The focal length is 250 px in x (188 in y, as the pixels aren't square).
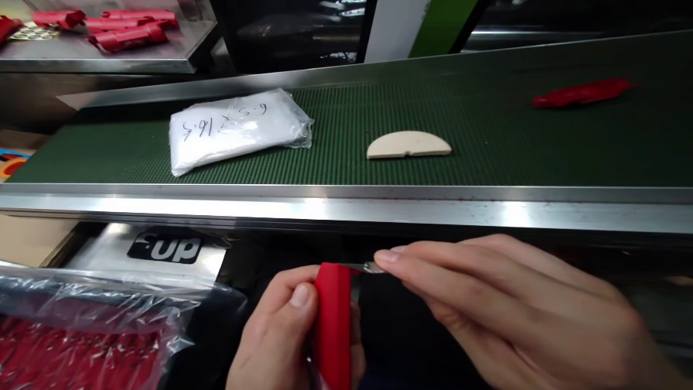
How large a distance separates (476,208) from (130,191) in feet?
1.437

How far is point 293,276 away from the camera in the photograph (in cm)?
15.6

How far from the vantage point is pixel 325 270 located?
0.146 m

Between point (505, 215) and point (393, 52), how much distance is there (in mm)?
421

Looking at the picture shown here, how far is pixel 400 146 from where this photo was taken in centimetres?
33.9

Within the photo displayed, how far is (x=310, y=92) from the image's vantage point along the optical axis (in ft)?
1.443

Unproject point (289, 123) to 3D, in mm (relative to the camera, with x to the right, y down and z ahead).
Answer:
(-89, -147, 366)

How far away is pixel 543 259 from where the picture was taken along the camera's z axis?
0.148 metres

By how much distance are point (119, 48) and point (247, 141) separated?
0.832 feet

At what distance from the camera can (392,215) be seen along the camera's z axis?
11.61 inches

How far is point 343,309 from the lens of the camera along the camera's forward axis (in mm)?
138

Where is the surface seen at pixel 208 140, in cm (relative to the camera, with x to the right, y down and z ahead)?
(-21.2, -11.3, 34.6)

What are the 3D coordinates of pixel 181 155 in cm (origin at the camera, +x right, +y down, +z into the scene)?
(-25.3, -8.0, 33.9)

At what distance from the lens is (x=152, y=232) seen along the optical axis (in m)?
0.524

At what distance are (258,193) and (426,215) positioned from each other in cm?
20.3

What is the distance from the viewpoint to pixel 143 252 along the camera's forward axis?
0.495m

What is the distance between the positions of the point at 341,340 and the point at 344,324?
1.0 centimetres
